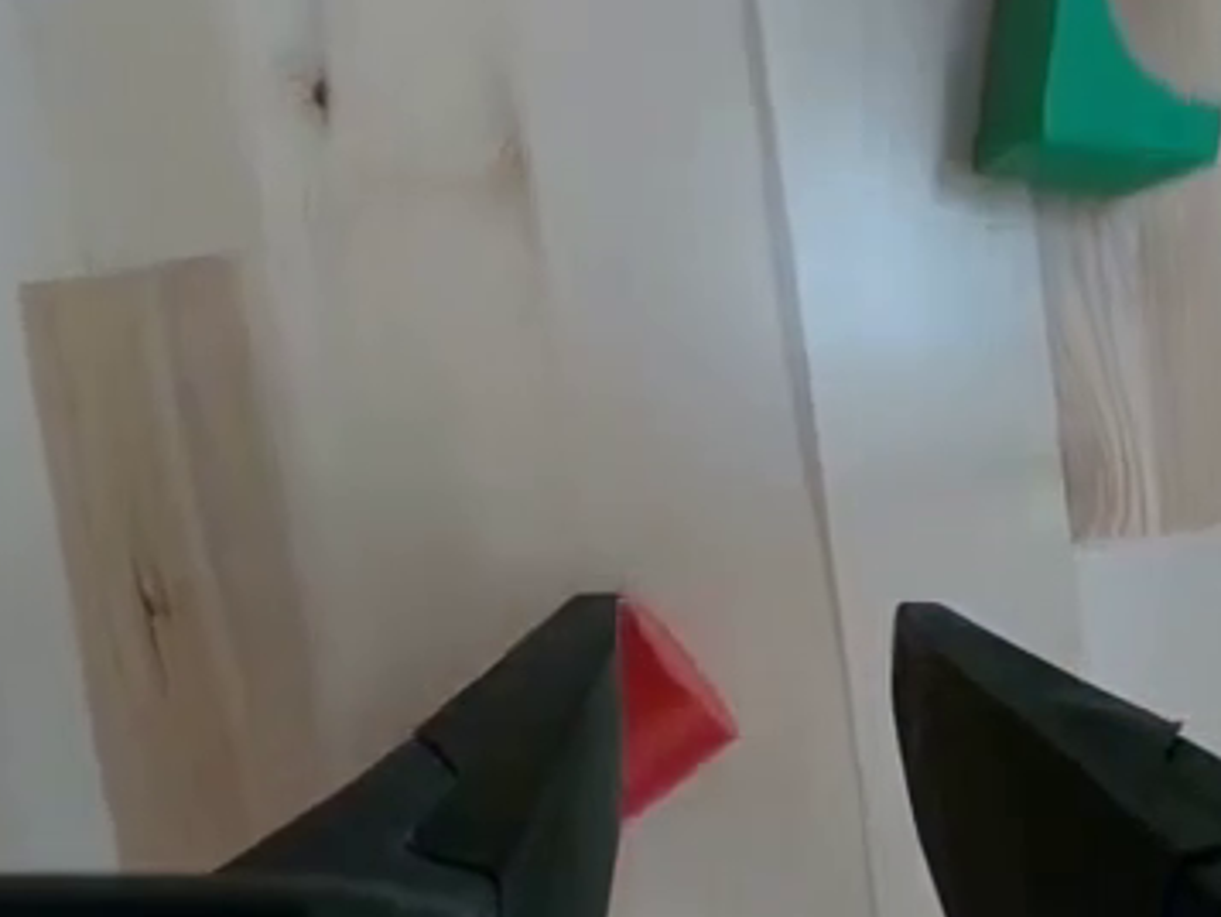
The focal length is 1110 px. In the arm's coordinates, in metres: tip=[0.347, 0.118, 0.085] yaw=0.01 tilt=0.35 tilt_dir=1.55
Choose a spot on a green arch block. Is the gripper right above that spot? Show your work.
Green arch block: at (1089, 124)
Where the gripper would land: (721, 554)
Error right in the image ≈ 0.054 m
Error up in the image ≈ 0.067 m
Image right, in the arm's axes = (cos(yaw), sin(yaw)) = (cos(0.01), sin(0.01)) = (1.000, 0.010)
Image up, in the arm's axes = (-sin(yaw), cos(yaw)) = (-0.010, 1.000)
Move = error right × image right + error up × image up = 0.054 × (1.000, 0.010) + 0.067 × (-0.010, 1.000) = (0.053, 0.068) m
Target = tip + move = (0.347, 0.118) + (0.053, 0.068) = (0.400, 0.186) m
Distance to move = √(0.053² + 0.068²) = 0.086 m
Lined up (within 0.02 m)? 0.086 ≥ 0.02, so no
